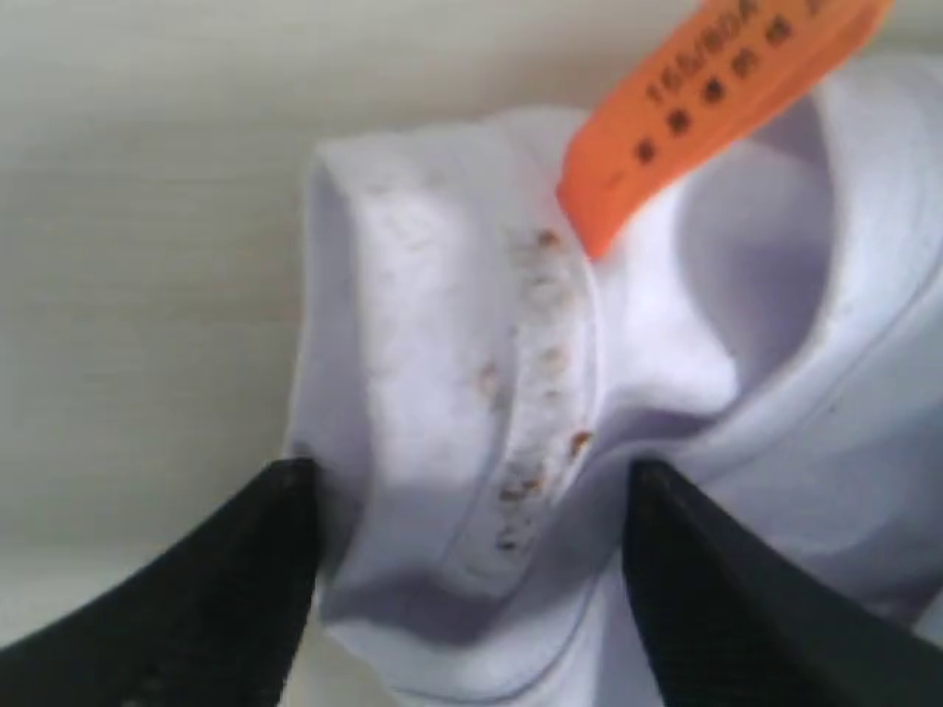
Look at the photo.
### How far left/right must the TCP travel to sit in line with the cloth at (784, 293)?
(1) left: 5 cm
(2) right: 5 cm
2

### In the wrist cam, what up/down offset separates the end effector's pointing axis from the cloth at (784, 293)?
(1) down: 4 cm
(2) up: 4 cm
2

